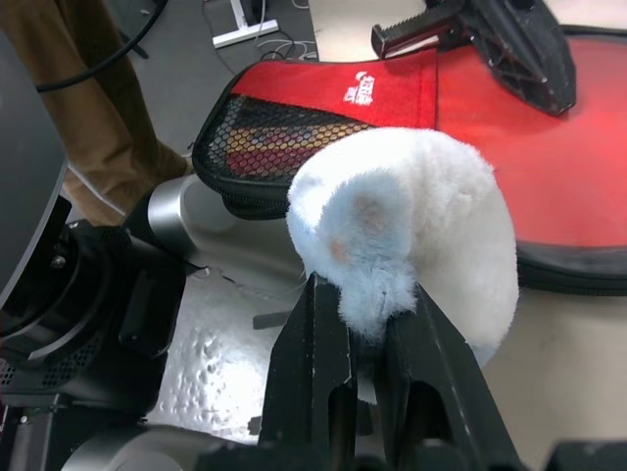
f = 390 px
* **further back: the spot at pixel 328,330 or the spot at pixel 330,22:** the spot at pixel 330,22
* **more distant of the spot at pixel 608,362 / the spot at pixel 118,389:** the spot at pixel 118,389
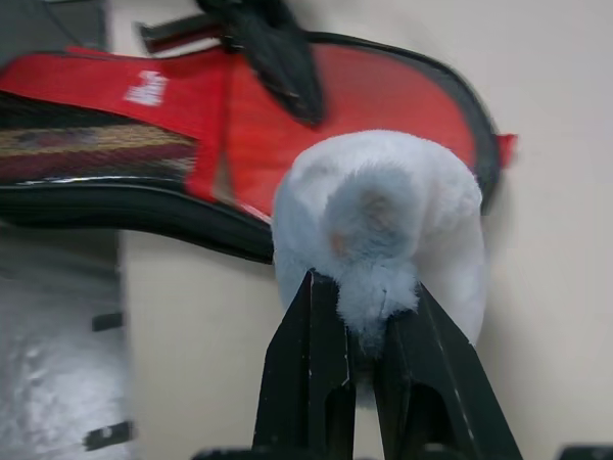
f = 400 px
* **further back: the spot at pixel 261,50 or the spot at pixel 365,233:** the spot at pixel 261,50
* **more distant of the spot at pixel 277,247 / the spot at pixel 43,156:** the spot at pixel 43,156
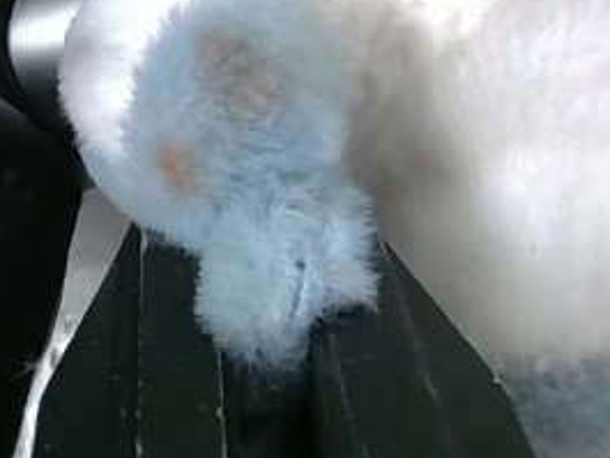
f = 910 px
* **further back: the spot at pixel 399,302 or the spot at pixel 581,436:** the spot at pixel 581,436
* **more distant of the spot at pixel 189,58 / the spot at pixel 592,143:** the spot at pixel 592,143
